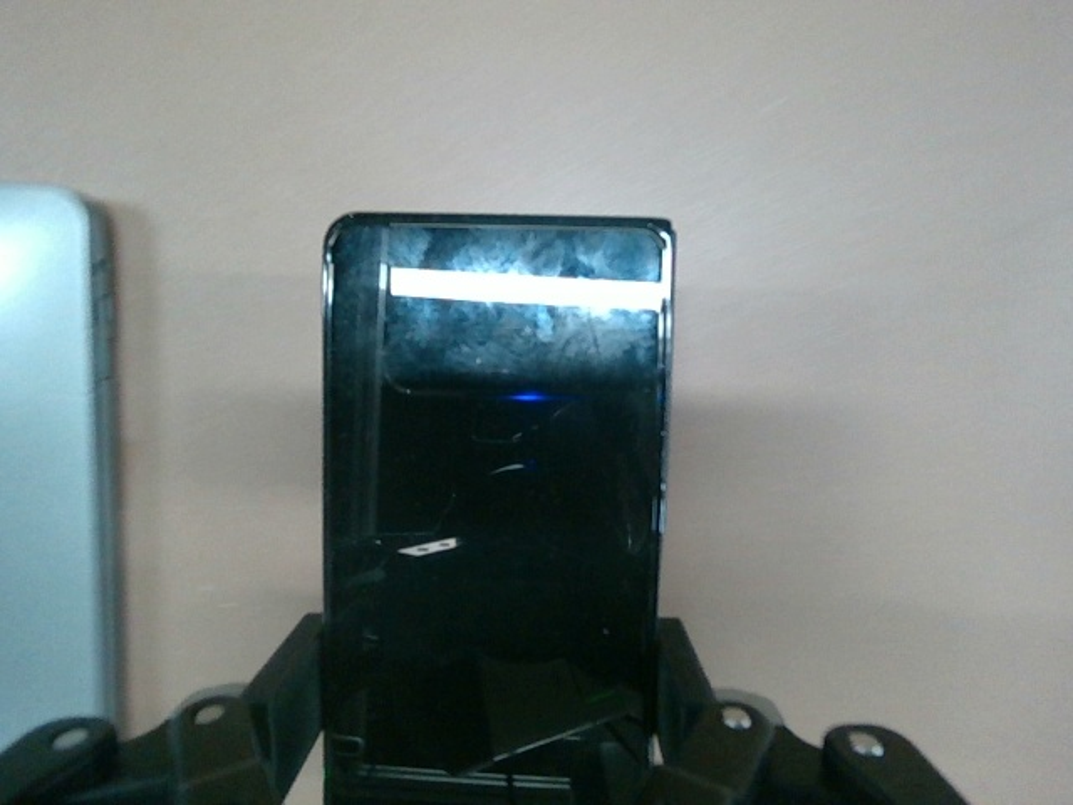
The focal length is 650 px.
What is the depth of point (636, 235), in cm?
12.6
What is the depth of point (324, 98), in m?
0.186
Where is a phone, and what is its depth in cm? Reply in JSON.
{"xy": [497, 347], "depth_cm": 12.9}
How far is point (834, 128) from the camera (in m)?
0.179
